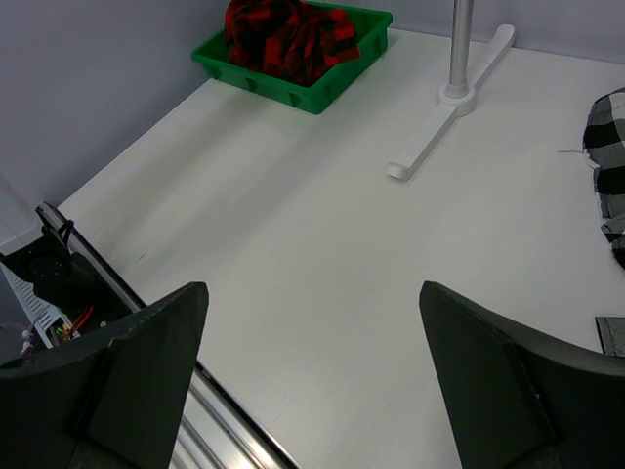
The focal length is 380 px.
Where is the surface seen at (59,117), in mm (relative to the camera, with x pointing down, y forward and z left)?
(-229, 716, 488)

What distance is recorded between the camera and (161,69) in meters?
0.817

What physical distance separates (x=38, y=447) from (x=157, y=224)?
618mm

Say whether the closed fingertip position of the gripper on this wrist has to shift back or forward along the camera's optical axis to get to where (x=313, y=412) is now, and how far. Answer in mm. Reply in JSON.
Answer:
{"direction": "forward", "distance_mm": 256}

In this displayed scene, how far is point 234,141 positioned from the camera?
2.324 ft

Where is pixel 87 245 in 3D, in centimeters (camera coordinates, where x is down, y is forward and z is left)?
(1.2, 65.0, 39.3)

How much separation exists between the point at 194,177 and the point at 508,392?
2.185ft

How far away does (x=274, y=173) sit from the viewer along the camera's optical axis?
0.629m

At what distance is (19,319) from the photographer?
0.598m

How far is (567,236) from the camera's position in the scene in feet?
1.439

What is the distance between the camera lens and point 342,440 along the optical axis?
38.4 centimetres

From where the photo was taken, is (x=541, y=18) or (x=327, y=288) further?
(x=541, y=18)

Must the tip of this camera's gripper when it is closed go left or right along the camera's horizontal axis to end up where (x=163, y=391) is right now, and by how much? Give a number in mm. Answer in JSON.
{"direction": "left", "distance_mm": 42}

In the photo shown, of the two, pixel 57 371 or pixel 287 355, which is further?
pixel 287 355

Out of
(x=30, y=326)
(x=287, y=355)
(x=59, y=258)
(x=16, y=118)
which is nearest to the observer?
(x=287, y=355)

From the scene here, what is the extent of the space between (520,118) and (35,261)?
68.5cm

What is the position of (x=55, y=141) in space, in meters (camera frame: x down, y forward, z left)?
(-0.188, 0.730, 0.504)

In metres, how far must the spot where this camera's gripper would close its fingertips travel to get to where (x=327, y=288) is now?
0.339

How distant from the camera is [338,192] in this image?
0.568 metres

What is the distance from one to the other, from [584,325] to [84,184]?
894 millimetres

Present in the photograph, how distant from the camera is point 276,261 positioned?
1.737 feet

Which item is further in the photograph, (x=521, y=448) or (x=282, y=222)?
(x=282, y=222)

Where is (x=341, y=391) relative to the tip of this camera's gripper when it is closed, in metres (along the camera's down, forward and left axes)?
(0.145, 0.261, -0.028)

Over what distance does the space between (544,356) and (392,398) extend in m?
0.350

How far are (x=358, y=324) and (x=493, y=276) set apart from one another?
6.48 inches

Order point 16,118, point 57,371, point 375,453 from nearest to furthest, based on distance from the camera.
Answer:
point 57,371
point 375,453
point 16,118

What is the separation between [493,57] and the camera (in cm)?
61.9
